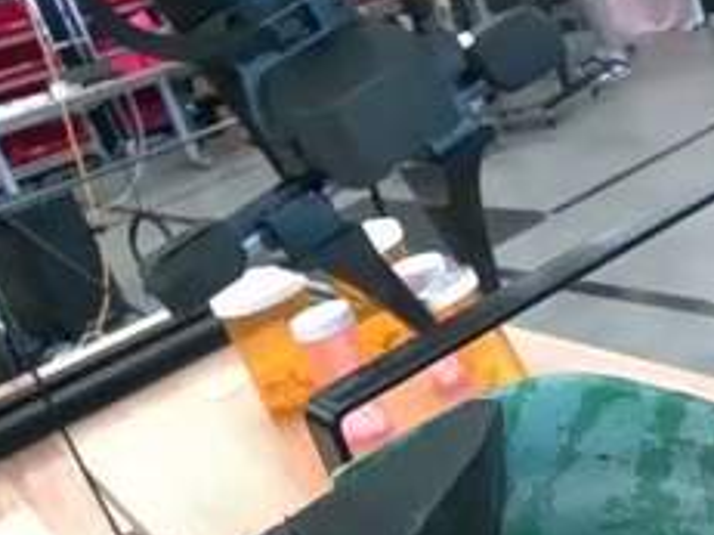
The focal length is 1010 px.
What distance separates pixel 137,375 from the camera?
Answer:
32.4 in
If you measured straight from pixel 295,419 to pixel 267,505 with a ruler, what would you get?
Answer:
3.3 in
How far into the scene is pixel 267,505, counting from the camera?
Answer:
18.4 in
